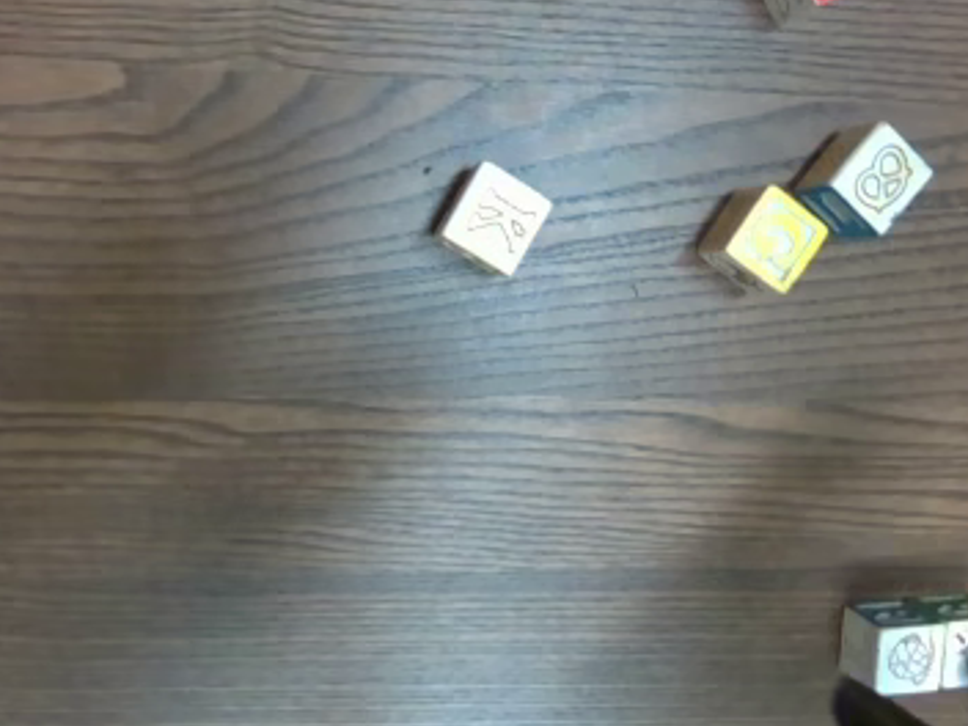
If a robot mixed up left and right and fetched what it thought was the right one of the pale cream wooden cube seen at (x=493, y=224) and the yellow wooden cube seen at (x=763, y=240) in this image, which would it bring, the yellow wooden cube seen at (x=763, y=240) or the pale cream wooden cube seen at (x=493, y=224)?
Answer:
the pale cream wooden cube
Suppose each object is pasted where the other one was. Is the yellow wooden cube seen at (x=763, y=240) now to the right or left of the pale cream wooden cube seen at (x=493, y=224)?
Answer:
left
